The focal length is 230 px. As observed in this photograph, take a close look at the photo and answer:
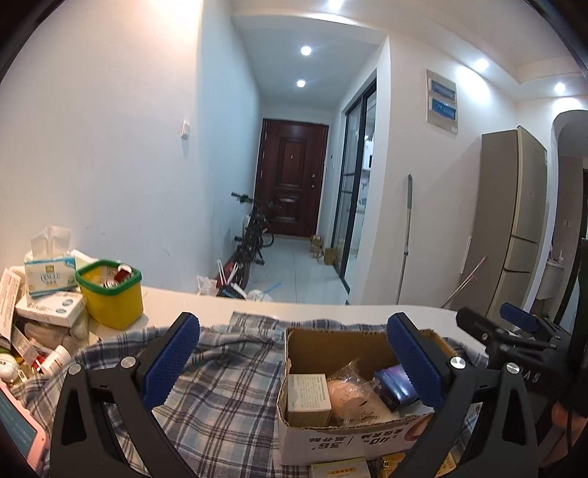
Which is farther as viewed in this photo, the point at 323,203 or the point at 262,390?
the point at 323,203

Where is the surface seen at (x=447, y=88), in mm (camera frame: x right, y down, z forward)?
(1236, -1281, 1145)

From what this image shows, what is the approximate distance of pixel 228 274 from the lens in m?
1.563

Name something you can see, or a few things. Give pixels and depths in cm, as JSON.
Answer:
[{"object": "small white-green box", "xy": [307, 399], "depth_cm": 18.6}, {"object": "plaid cloth", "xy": [228, 397], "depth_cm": 23.0}]

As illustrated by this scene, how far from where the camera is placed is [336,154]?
3188mm

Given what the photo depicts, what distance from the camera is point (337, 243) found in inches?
114.11

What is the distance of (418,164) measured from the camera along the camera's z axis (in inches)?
52.93

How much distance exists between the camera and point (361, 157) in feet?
7.346

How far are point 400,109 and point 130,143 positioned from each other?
1.610 metres

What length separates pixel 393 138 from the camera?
1302 millimetres

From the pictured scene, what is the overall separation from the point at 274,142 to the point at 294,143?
356 mm

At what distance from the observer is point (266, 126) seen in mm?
3634

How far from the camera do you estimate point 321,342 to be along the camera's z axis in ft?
0.814

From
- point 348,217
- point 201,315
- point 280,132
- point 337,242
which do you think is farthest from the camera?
point 280,132

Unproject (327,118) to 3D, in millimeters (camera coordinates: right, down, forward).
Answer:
(619, -2349, 3585)

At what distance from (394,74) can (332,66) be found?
43.26 inches

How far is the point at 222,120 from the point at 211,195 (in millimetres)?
659

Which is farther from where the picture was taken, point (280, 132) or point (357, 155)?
point (280, 132)
